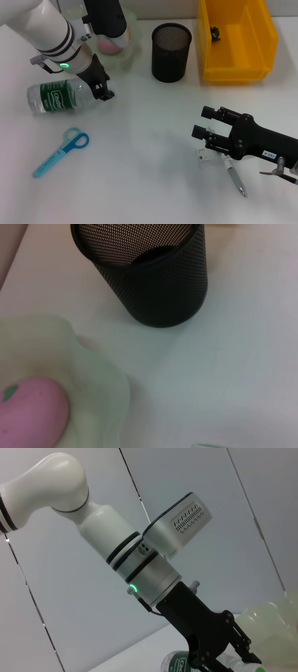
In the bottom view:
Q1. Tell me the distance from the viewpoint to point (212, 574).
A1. Around 81 centimeters

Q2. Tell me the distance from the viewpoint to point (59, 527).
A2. Around 86 centimeters

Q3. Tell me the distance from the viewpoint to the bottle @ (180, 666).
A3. Around 47 centimeters

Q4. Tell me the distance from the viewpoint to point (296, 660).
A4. Around 44 centimeters

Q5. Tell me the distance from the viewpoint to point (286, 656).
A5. Around 45 centimeters

